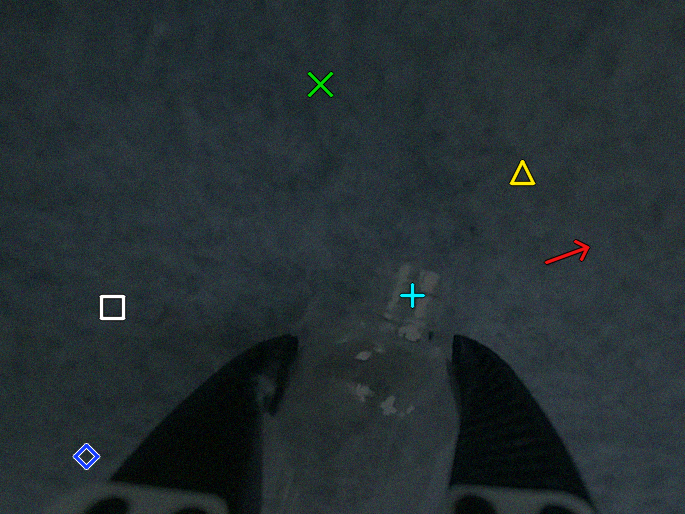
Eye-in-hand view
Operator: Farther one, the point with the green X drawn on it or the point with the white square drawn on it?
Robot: the point with the white square drawn on it
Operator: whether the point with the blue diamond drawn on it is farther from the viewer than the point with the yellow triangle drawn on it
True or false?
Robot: true
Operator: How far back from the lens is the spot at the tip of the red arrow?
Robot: 11.7 centimetres
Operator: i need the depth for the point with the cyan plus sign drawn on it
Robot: 12.2 centimetres
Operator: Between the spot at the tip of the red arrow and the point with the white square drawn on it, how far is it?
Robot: 11.9 centimetres
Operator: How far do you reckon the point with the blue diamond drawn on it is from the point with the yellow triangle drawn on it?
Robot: 14.4 centimetres
